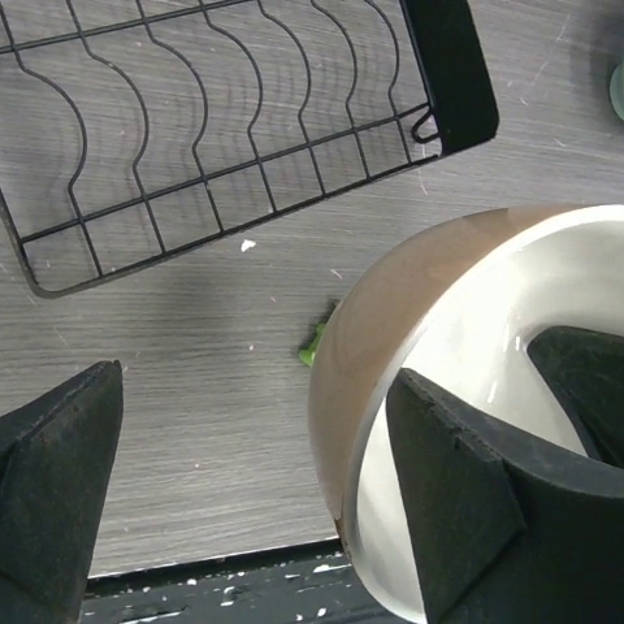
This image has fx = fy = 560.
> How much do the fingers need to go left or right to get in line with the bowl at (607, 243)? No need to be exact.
9 centimetres to the right
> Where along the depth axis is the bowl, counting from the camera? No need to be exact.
14 centimetres
